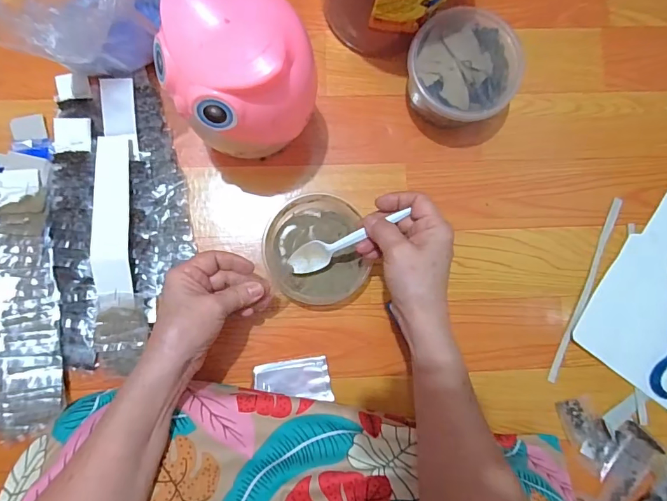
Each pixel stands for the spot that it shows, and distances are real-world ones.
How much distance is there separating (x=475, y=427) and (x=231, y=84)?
31.8cm

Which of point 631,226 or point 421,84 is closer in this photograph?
point 421,84

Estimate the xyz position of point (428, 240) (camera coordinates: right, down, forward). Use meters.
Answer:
(0.080, -0.008, 0.356)

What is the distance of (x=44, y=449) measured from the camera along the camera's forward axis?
353mm

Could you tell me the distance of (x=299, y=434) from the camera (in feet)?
1.294

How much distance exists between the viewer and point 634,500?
0.467m

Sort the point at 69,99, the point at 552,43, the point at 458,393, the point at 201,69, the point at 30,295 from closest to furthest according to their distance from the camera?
the point at 201,69 → the point at 458,393 → the point at 30,295 → the point at 69,99 → the point at 552,43

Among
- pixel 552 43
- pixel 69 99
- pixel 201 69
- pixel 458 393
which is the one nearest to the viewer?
pixel 201 69

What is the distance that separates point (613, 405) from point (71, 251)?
2.020 ft

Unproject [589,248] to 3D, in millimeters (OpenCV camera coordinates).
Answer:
(296, -2, 495)

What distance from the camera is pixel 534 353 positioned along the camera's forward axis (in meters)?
0.481

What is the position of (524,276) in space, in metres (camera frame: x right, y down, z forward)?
(0.218, 0.030, 0.487)

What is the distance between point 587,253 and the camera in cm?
49.5

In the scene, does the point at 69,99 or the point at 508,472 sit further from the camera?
the point at 69,99

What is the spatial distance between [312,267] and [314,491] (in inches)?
8.34

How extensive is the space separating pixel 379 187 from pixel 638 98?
0.327m

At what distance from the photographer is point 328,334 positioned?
46.9cm

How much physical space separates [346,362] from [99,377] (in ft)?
0.882

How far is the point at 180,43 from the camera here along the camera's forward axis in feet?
0.976

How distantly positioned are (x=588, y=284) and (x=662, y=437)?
0.185m

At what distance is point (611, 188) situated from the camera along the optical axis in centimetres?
50.7

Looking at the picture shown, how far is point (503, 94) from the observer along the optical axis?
1.450 feet

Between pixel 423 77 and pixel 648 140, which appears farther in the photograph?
pixel 648 140
